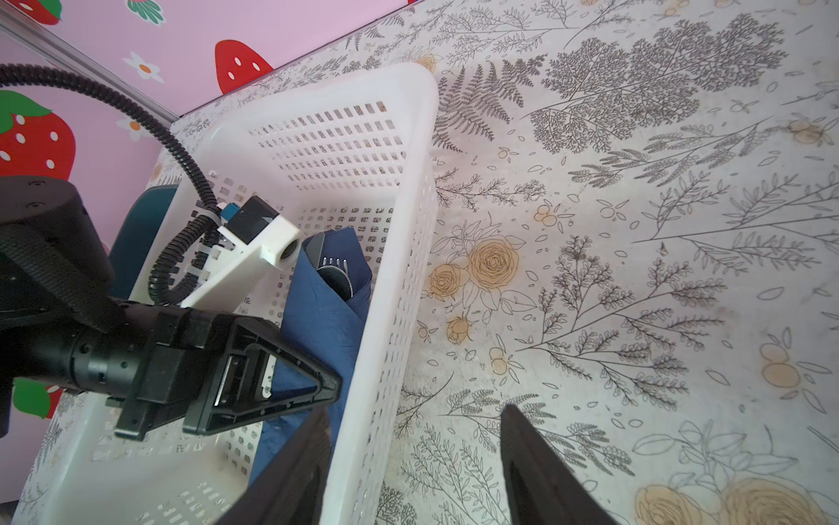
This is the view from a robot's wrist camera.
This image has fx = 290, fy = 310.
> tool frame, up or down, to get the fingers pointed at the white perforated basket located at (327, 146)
up
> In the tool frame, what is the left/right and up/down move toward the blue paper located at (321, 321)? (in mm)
left 62 mm / down 41 mm
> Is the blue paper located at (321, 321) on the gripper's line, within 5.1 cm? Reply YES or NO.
NO
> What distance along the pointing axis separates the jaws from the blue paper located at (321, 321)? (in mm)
101 mm
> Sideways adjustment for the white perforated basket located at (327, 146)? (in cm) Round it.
left 8 cm
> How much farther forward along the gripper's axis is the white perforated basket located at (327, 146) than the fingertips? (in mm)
221 mm
